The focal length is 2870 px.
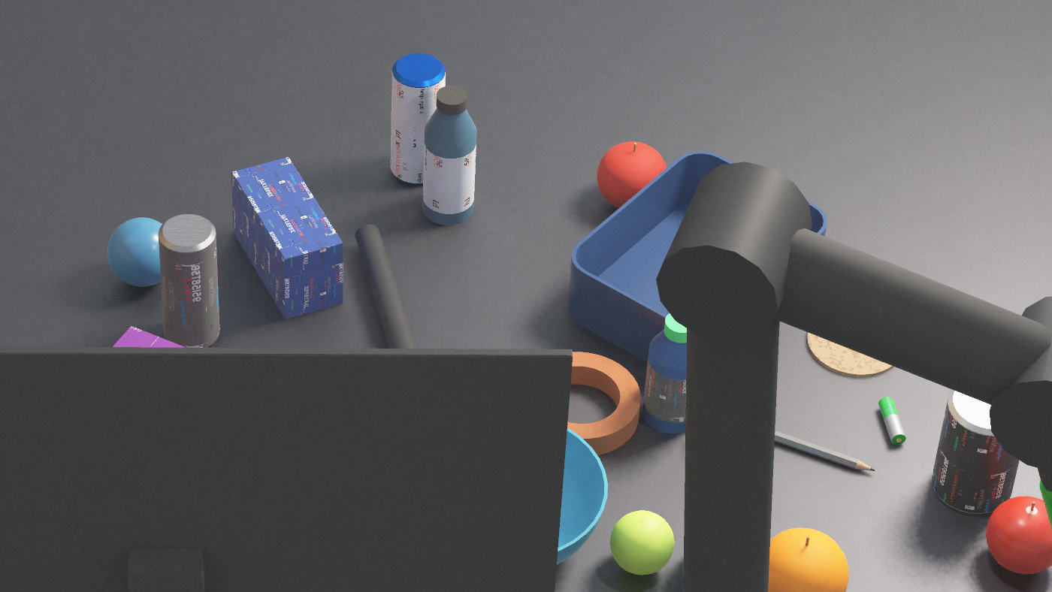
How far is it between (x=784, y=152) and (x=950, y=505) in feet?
1.682

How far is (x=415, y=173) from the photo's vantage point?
9.527ft

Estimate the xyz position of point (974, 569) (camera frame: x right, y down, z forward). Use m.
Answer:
(0.401, 0.245, 2.569)

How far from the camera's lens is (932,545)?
101.88 inches

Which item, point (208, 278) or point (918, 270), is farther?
point (918, 270)

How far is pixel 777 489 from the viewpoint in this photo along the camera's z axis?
2630 millimetres

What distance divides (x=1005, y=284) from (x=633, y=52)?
50.3 cm

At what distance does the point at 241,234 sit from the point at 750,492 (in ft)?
3.087

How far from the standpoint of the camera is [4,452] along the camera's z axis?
2096mm

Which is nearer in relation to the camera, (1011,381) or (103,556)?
(1011,381)

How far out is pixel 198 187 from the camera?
9.519 ft

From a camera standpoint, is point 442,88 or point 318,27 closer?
point 442,88

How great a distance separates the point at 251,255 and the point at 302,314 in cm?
9.0

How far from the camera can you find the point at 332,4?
3.133m

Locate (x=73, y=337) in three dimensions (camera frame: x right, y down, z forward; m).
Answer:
(-0.431, 0.040, 2.735)

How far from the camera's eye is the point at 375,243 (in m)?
2.814

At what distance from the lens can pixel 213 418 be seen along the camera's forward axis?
2.081 meters
